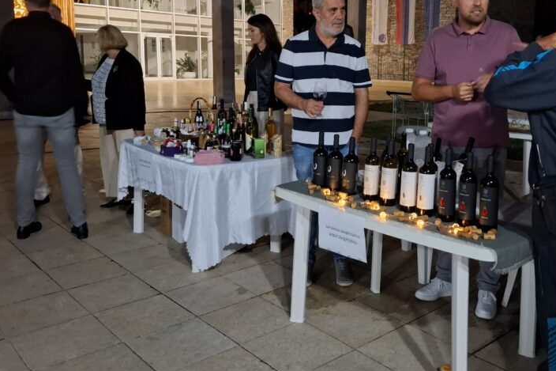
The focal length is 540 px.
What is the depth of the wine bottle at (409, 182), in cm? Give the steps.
Opposite edges: (410, 143), (407, 212)
Actual span ≈ 31.2 cm
Span in pixels = √((410 − 407)² + (212 − 143)²) = 69 px
Depth = focal length × actual span / span in pixels = 540 × 31.2 / 69 = 244.2 cm
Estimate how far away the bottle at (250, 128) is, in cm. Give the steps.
Opposite edges: (251, 105), (249, 152)
Actual span ≈ 33.1 cm
Span in pixels = √((251 − 249)² + (152 − 105)²) = 47 px
Depth = focal length × actual span / span in pixels = 540 × 33.1 / 47 = 380.3 cm
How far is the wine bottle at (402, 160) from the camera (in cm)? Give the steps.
Opposite edges: (399, 134), (399, 192)
Actual span ≈ 29.0 cm
Span in pixels = 192 − 134 = 58 px
Depth = focal length × actual span / span in pixels = 540 × 29.0 / 58 = 270.0 cm
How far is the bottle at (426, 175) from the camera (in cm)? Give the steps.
Opposite edges: (429, 142), (424, 215)
Actual span ≈ 31.6 cm
Span in pixels = √((429 − 424)² + (215 − 142)²) = 73 px
Depth = focal length × actual span / span in pixels = 540 × 31.6 / 73 = 233.8 cm
